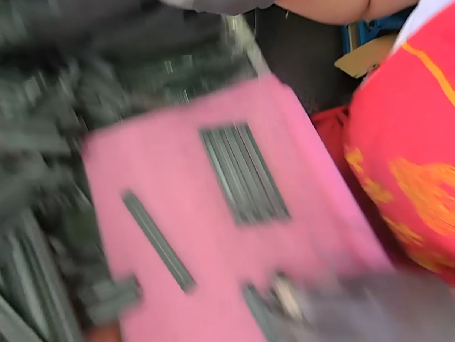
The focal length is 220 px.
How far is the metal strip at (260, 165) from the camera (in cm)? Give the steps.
Edges: (242, 124), (284, 218)
Actual size ≈ 14.2 cm
Size in pixels = √((284 − 242)² + (218 − 124)²) = 103 px
Distance = focal length × actual size ÷ size in pixels = 220 × 14.2 ÷ 103 = 30.3 cm
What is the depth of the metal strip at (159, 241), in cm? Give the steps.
Edges: (124, 192), (191, 288)
Actual size ≈ 14.7 cm
Size in pixels = √((191 − 124)² + (288 − 192)²) = 117 px
Distance = focal length × actual size ÷ size in pixels = 220 × 14.7 ÷ 117 = 27.6 cm
